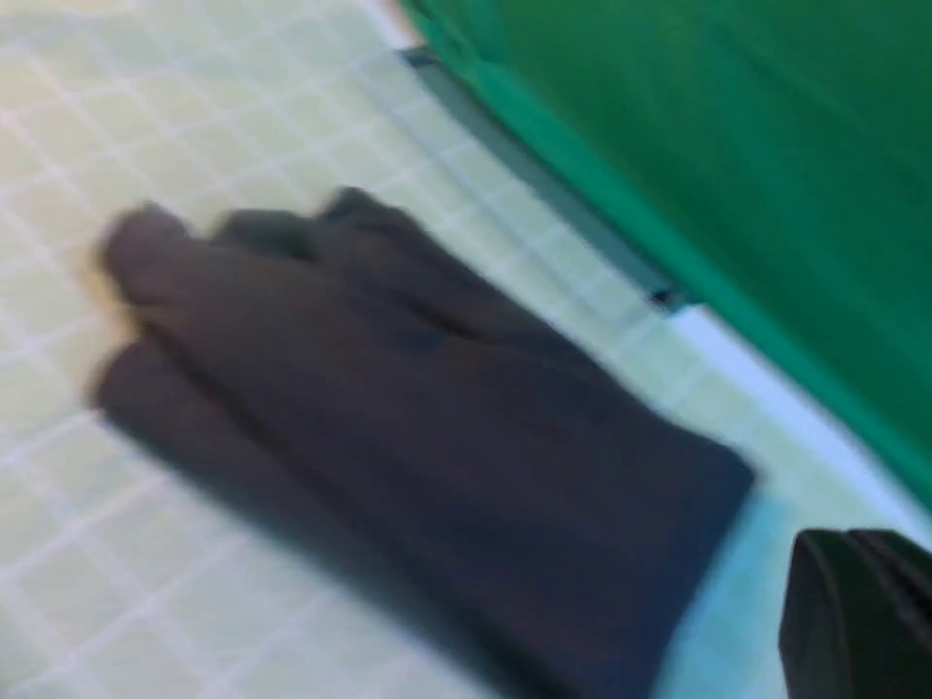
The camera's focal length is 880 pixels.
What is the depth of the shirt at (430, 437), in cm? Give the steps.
Real size ≈ 39.3 cm
Edge pixels: (115, 223), (685, 611)
Apparent size = sqrt((685 - 115)^2 + (611 - 223)^2) = 690 px
Distance from the camera = focal length * real size / apparent size = 880 * 39.3 / 690 = 50.1 cm
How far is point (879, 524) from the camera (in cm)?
59.9
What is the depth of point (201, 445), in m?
0.447
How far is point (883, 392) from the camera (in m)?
0.632
